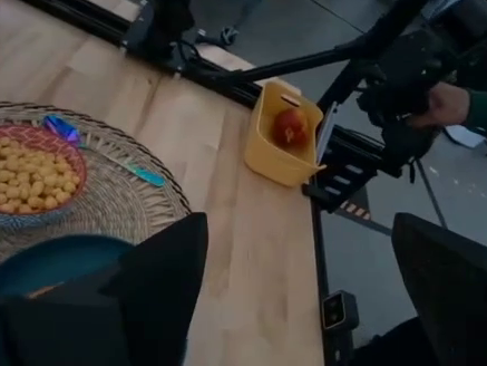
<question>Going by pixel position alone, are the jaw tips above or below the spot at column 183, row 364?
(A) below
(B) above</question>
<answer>B</answer>
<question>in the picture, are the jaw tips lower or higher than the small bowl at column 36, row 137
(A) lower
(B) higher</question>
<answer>A</answer>
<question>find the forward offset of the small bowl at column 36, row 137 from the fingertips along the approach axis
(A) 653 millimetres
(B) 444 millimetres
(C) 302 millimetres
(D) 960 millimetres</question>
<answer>C</answer>
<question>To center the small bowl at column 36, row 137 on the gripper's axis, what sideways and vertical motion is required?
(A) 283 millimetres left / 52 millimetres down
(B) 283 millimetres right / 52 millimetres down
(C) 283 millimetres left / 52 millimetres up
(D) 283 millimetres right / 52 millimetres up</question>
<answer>A</answer>
